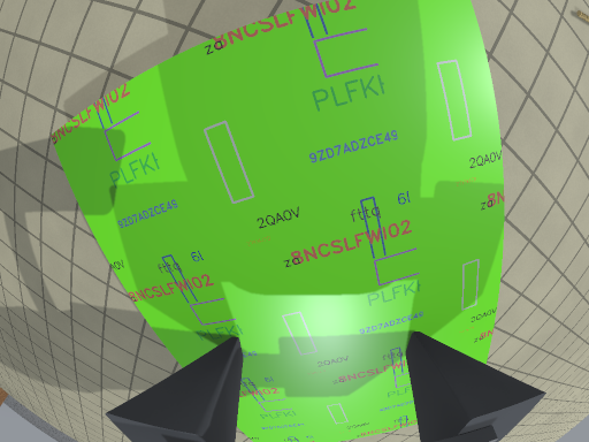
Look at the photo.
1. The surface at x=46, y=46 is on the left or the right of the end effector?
Left.
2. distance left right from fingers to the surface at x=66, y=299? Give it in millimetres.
139 mm to the left.
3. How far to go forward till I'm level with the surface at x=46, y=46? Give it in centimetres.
1.7 cm.
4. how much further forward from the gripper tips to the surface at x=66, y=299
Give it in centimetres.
1.4 cm.
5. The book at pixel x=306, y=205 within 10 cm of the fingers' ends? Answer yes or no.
Yes.
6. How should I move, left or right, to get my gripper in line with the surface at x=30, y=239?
Left.
